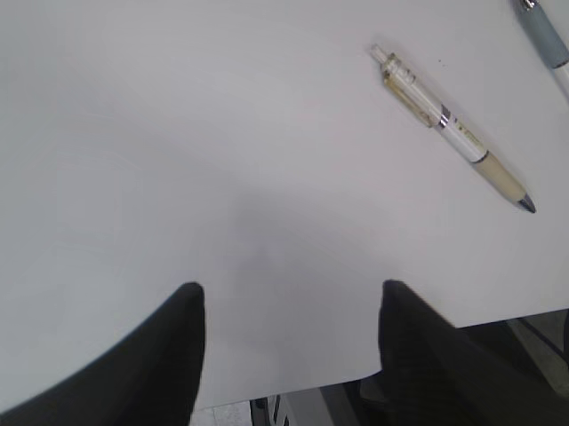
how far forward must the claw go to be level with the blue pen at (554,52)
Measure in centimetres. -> approximately 18.0 centimetres
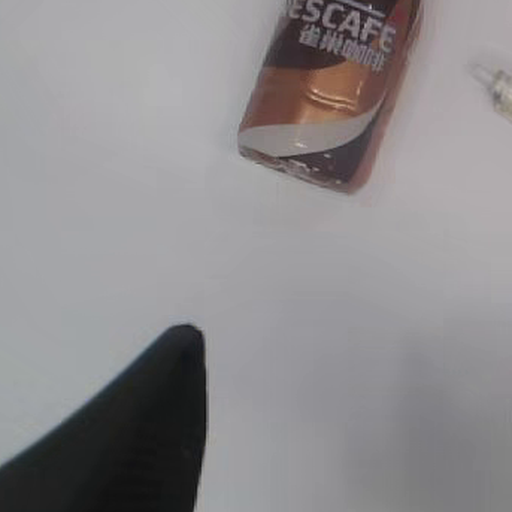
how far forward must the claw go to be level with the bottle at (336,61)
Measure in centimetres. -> approximately 18.0 centimetres
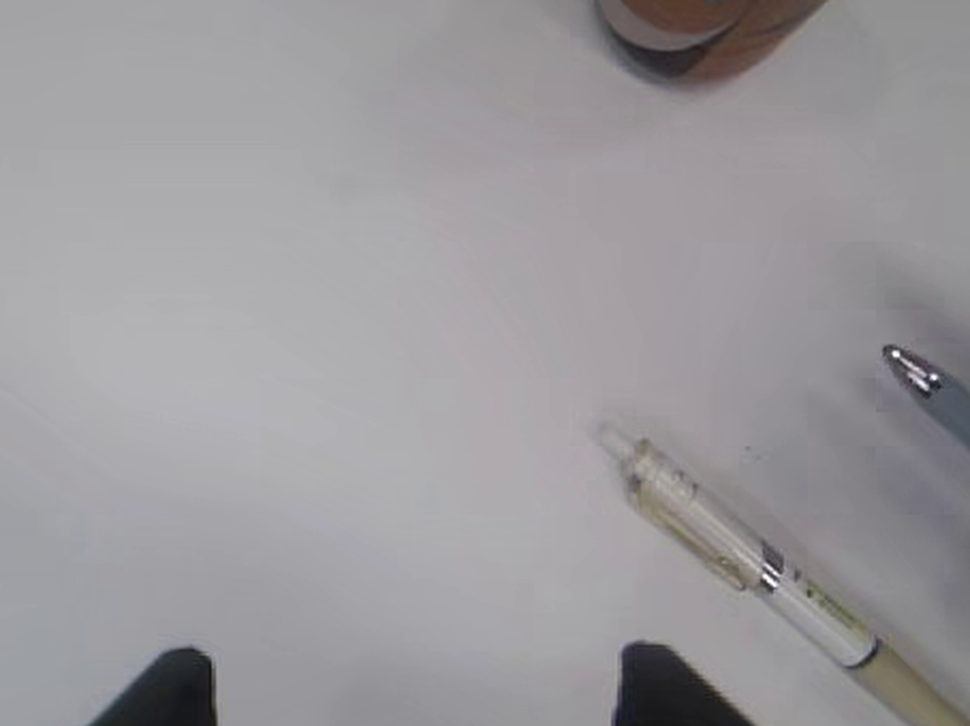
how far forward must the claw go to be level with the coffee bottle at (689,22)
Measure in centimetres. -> approximately 18.0 centimetres
